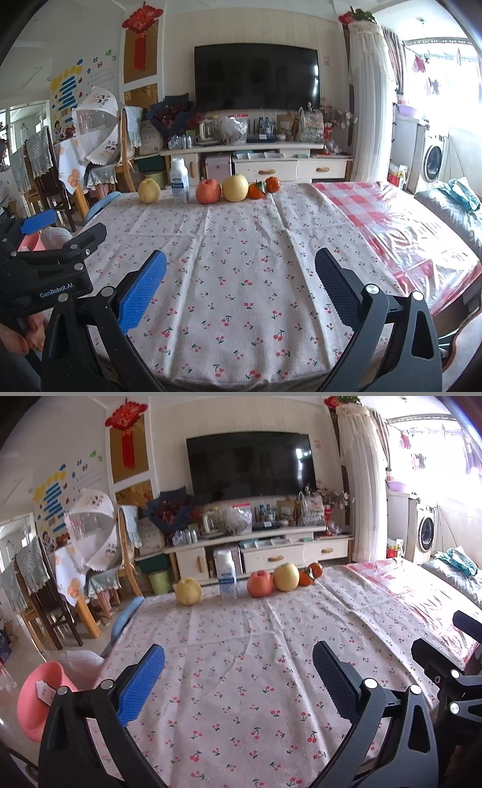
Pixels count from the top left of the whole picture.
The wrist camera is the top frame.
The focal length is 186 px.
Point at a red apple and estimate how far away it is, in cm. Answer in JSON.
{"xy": [207, 190], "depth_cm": 51.4}
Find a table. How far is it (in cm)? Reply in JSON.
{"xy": [241, 301], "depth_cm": 24.6}
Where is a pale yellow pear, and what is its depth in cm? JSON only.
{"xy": [149, 190], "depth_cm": 53.4}
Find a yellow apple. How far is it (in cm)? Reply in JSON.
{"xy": [235, 188], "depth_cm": 52.3}
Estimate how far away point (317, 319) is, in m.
0.202
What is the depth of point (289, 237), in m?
0.376
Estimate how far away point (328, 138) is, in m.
1.524
